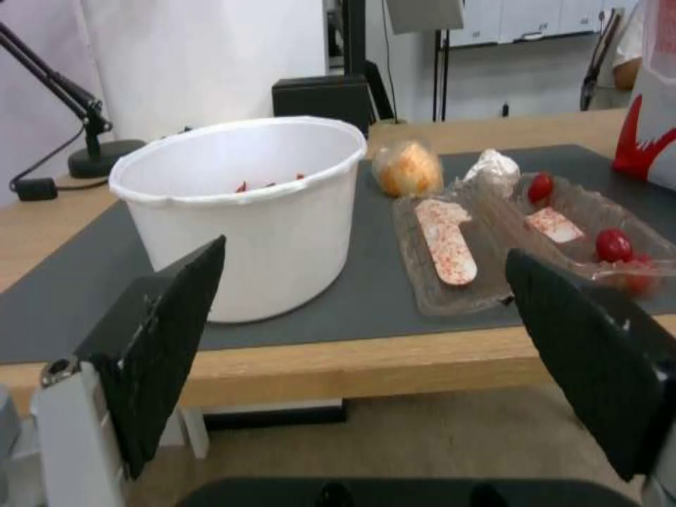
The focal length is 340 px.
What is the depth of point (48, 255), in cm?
42.3
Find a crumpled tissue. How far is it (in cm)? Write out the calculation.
Pixel: (496, 169)
Edges: (474, 163), (516, 183)
Apparent span = sqrt((516 - 474)^2 + (183 - 163)^2) = 47 px
Real span: about 6.0 cm
Depth = focal length * real span / apparent span = 340 * 6.0 / 47 = 43.4 cm
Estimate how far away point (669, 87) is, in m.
0.397
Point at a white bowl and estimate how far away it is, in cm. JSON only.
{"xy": [243, 211], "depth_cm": 25.8}
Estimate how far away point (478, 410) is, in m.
1.190
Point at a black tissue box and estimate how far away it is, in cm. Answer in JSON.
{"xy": [321, 96], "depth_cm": 71.1}
